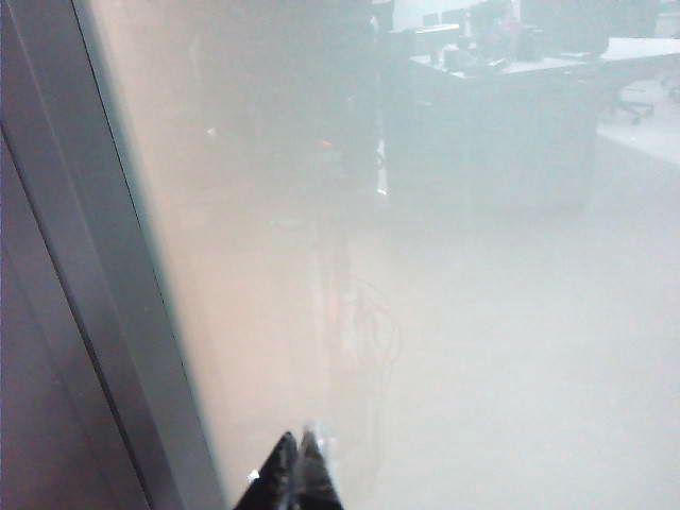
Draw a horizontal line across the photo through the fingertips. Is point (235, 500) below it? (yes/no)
Yes.
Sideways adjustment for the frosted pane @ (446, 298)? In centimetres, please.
7.4 right
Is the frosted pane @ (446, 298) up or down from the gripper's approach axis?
down
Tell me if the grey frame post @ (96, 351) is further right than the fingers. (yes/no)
No.
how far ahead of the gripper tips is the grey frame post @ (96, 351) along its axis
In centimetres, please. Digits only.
19.2
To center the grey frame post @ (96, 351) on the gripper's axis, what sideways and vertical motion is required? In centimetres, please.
17.2 left, 15.7 down
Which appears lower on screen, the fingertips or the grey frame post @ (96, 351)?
The fingertips.
